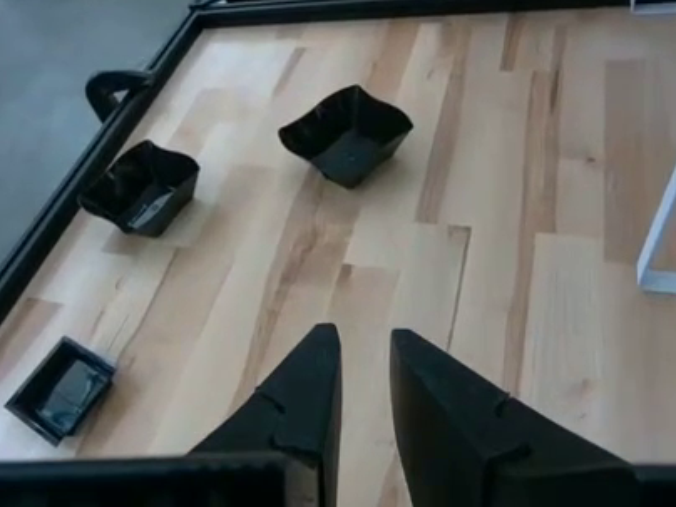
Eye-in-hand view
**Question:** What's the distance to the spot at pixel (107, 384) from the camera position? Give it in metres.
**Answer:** It's roughly 0.373 m from the lens.

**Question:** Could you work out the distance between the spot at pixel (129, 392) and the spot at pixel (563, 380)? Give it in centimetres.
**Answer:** My estimate is 28.4 cm.

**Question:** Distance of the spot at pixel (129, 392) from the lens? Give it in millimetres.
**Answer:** Roughly 375 mm from the viewpoint.

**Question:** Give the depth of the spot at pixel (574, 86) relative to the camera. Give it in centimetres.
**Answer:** It's about 46.5 cm away.

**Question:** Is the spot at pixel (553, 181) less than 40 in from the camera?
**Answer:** yes

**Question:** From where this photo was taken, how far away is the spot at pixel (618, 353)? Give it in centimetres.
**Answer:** 32.3 cm from the camera.

